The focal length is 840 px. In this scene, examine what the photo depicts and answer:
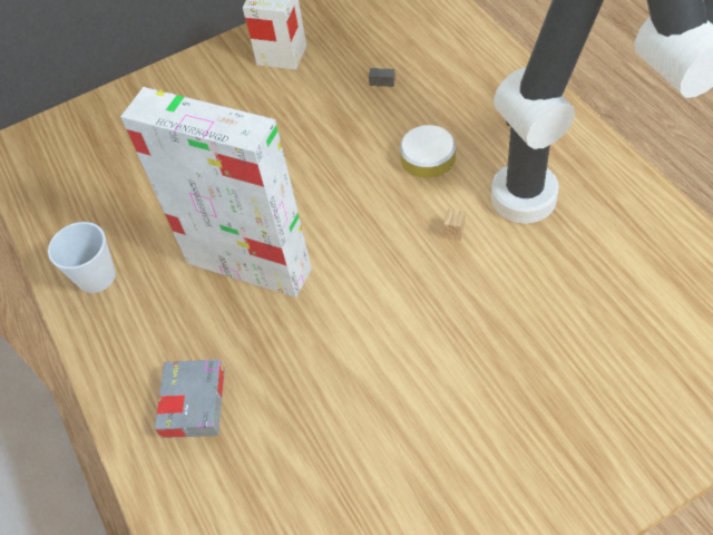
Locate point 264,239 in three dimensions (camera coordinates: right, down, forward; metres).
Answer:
(-0.118, -0.036, 1.071)

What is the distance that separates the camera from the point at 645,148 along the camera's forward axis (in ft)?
7.41

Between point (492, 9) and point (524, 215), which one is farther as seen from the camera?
point (492, 9)

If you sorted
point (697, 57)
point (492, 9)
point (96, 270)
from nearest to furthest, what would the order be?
point (697, 57) < point (96, 270) < point (492, 9)

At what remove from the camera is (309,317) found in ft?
3.77

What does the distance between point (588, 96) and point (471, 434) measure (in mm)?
1612

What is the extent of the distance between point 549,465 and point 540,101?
0.44m

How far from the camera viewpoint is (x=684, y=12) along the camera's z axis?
34.26 inches

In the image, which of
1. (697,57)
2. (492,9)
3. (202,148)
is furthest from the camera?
(492,9)

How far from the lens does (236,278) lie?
1.19m

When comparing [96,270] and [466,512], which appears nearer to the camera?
[466,512]

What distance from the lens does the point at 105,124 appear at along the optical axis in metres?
1.40

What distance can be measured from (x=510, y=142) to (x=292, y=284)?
352 millimetres

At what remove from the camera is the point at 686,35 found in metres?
0.88

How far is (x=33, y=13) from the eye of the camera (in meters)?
1.41

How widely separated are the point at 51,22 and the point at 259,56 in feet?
1.19

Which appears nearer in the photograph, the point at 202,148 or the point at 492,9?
the point at 202,148

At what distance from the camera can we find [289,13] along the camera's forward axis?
1.36 meters

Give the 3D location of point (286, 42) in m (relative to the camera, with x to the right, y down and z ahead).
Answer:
(-0.116, -0.373, 1.389)

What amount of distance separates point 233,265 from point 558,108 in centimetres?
48.4

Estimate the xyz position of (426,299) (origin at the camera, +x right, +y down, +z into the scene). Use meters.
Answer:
(0.096, 0.044, 1.148)

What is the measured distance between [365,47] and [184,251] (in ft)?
1.69

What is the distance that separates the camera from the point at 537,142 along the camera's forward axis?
1.07m
